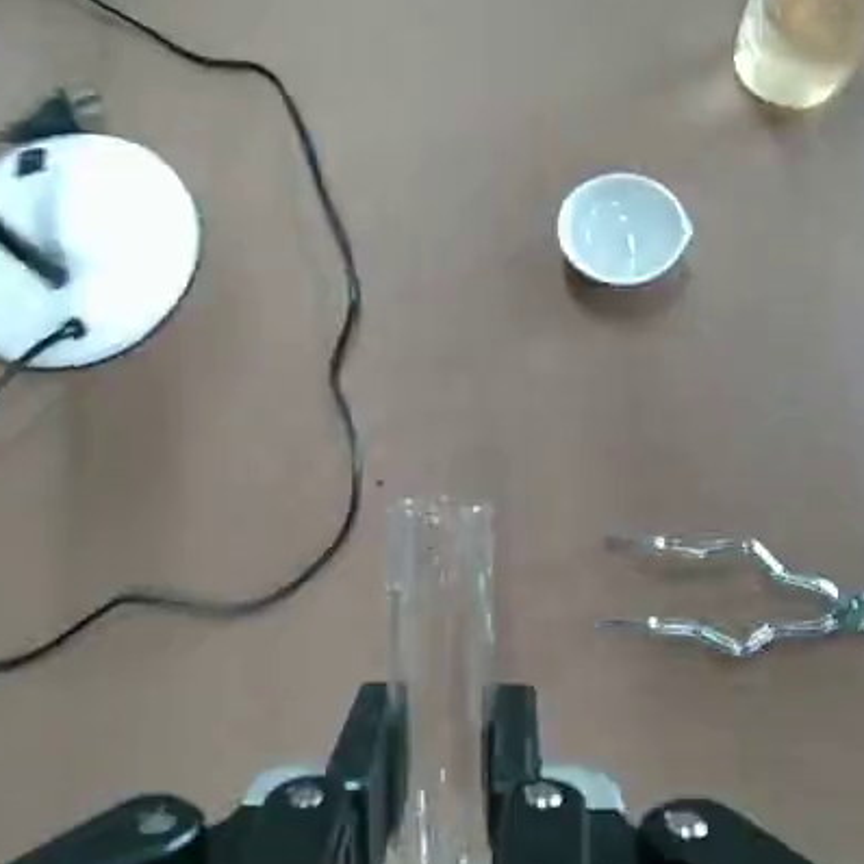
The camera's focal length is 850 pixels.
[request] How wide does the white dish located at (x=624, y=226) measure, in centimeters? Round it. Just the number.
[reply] 7
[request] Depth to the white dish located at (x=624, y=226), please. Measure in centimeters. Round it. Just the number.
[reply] 44
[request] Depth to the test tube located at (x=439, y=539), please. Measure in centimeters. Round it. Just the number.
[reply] 13
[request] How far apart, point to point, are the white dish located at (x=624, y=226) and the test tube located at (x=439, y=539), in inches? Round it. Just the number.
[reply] 13
